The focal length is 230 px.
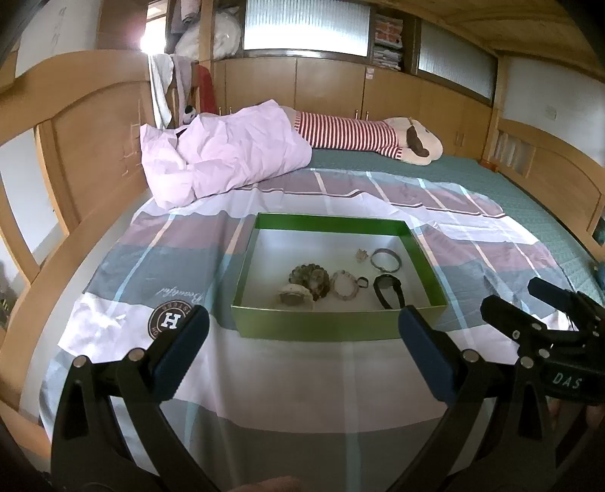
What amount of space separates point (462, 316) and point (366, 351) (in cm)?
19.5

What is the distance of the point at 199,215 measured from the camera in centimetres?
52.0

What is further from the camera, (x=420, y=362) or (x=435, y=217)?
(x=435, y=217)

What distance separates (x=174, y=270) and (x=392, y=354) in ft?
1.255

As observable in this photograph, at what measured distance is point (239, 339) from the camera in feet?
0.927

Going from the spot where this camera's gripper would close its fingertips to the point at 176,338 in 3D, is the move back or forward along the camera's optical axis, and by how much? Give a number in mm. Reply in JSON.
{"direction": "back", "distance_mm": 59}

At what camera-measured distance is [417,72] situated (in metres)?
1.022

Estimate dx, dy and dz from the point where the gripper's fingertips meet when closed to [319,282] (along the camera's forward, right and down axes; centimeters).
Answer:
(24.3, 2.8, 3.3)

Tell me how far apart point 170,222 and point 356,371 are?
495mm

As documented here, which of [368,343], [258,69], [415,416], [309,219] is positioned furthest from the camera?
[258,69]

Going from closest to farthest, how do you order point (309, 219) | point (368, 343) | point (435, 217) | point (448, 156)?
1. point (368, 343)
2. point (309, 219)
3. point (435, 217)
4. point (448, 156)

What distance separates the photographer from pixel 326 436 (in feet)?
0.611

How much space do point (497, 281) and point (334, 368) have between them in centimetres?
39.0

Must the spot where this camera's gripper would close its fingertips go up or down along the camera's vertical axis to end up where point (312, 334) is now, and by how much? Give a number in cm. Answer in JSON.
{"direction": "down", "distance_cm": 8.5}

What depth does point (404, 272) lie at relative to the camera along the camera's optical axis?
381 mm

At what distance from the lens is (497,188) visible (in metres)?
0.904

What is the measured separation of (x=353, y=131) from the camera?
1010mm

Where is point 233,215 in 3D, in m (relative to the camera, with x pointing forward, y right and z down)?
(0.527, -0.163, -0.059)

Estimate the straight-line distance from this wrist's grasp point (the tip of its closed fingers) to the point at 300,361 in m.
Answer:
0.179

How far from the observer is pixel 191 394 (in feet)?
0.681

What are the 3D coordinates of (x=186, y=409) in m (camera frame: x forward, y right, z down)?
(0.190, -0.134, 0.196)

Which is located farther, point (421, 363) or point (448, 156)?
point (448, 156)

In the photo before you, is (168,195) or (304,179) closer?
(168,195)

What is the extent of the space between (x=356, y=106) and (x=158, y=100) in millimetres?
1023

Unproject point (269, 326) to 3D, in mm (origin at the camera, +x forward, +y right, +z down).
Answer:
(265, -39, 103)

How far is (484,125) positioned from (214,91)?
72.15 inches

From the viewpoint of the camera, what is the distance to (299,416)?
0.674 ft
